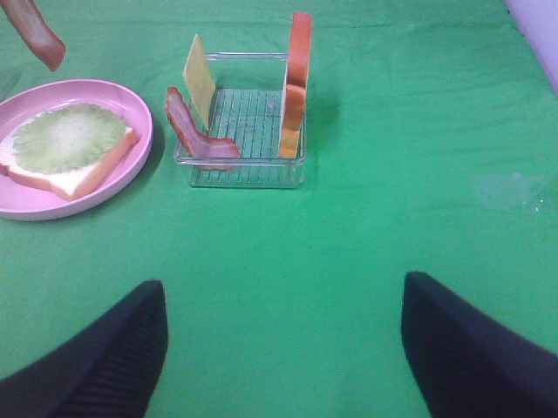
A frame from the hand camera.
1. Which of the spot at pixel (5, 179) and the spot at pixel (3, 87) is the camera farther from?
the spot at pixel (3, 87)
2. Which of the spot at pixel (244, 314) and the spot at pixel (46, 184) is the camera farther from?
the spot at pixel (46, 184)
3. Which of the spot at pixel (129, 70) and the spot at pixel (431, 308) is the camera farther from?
the spot at pixel (129, 70)
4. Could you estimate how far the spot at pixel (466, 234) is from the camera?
42.7 cm
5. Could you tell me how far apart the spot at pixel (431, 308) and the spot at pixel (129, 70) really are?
60.4 cm
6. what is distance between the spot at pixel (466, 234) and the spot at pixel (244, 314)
22.8 cm
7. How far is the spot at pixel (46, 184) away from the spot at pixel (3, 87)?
23.1 cm
